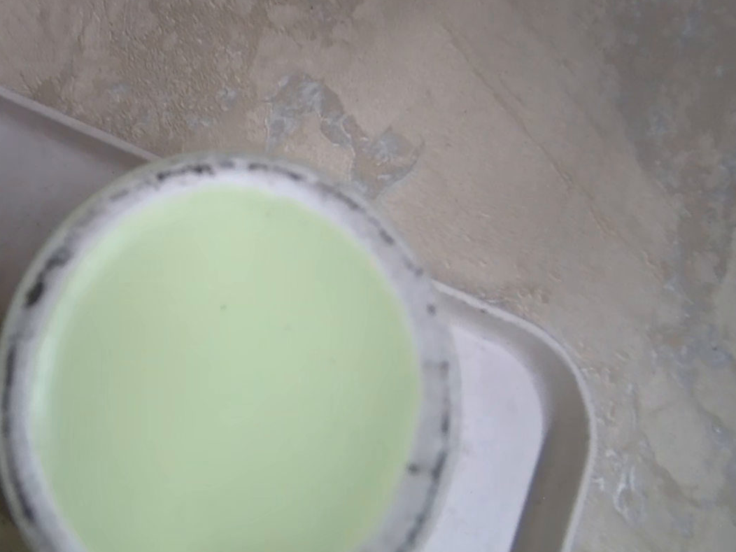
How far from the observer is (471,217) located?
0.183 metres

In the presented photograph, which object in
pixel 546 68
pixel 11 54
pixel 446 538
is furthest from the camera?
pixel 546 68

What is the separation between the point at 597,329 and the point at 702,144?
76mm

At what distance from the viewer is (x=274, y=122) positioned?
16.2 cm

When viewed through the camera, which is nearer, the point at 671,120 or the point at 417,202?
the point at 417,202

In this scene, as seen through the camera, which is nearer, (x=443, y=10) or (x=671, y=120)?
(x=443, y=10)

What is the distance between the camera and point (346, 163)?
17.0cm

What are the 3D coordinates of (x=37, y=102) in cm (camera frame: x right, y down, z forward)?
(-10.5, -5.3, 13.0)

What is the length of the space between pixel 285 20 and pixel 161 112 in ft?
0.175

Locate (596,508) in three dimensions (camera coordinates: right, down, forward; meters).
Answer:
(0.074, 0.075, 0.189)

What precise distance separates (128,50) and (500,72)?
132 millimetres

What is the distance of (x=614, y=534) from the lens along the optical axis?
0.624ft

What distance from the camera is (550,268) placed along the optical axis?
191 millimetres

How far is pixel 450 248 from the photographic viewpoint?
18.0cm

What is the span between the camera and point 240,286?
0.173 feet

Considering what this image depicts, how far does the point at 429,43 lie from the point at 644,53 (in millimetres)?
80

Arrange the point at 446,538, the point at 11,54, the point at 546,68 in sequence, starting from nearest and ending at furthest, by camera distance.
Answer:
1. the point at 11,54
2. the point at 446,538
3. the point at 546,68

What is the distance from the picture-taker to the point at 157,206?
50 mm

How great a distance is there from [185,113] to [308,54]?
1.88 inches

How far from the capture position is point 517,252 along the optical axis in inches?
7.40

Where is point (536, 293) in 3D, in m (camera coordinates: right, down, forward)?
(0.055, 0.006, 0.189)
